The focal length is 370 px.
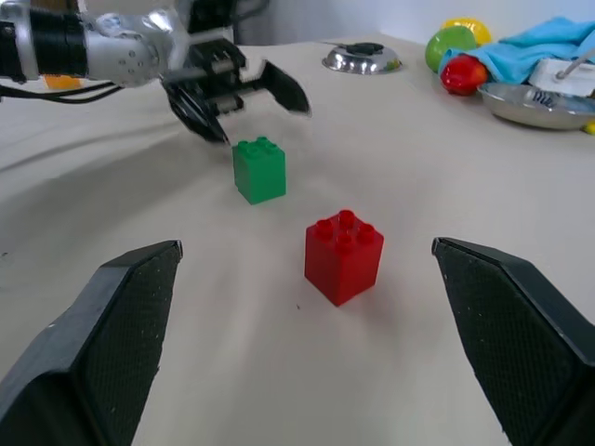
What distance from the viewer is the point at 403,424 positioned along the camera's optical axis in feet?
0.513

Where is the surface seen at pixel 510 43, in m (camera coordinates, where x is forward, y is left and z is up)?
(0.559, -0.339, 0.275)

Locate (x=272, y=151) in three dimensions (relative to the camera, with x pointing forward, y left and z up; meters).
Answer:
(0.286, 0.015, 0.054)

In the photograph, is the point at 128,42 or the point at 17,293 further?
the point at 128,42

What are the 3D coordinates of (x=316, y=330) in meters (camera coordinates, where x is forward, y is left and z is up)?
(0.200, -0.014, -0.060)

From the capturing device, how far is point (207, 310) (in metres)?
0.212

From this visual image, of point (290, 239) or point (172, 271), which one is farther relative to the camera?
point (290, 239)

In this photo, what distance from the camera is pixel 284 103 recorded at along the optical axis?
37.0 cm

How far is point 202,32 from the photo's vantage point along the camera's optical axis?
13.46 inches

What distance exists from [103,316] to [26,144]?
43.7 centimetres

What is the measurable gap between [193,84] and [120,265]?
0.287m

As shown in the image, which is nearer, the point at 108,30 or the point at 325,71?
the point at 108,30

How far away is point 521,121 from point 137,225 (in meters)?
0.423

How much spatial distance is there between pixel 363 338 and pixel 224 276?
9.5 cm

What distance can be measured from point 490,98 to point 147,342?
0.479 m

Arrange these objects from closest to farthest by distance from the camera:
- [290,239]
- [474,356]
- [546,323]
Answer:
[546,323] → [474,356] → [290,239]

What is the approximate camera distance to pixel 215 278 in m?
0.234

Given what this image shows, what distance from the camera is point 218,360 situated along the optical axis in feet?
0.611

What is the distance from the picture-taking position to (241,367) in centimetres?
18.3

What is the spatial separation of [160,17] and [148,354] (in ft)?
1.096

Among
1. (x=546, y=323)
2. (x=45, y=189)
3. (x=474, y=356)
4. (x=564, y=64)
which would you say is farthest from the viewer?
(x=564, y=64)

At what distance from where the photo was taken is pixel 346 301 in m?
0.216

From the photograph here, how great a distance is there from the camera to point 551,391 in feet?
0.197
